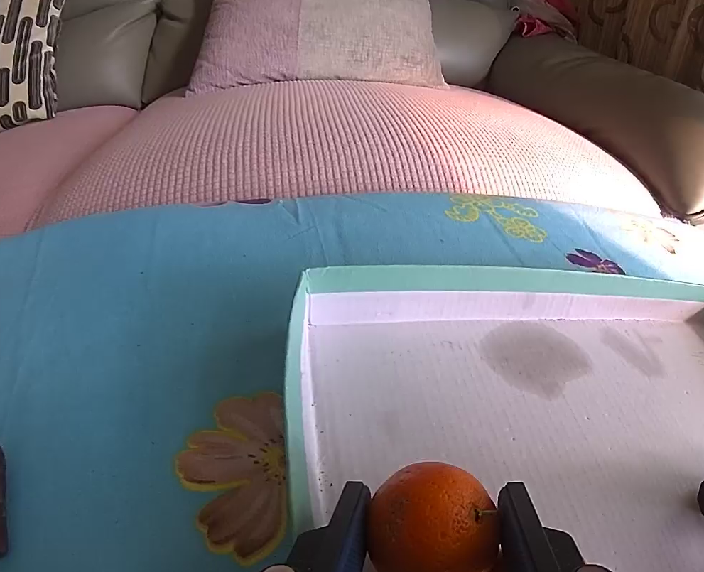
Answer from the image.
Pixel (138,269) or pixel (562,55): which one is farther away from the camera?
Answer:
Pixel (562,55).
Camera distance of pixel (239,198)?
Answer:
34.1 cm.
depth of pixel (439,141)
Answer:
43.7 cm.
How far off is pixel (566,570) from whoever took this picture?
Answer:
6.5 cm.
Please give distance of pixel (439,141) from pixel (566,570).
Answer:
43.0 cm.
please estimate depth for pixel (401,44)
Answer:
63.5 cm.
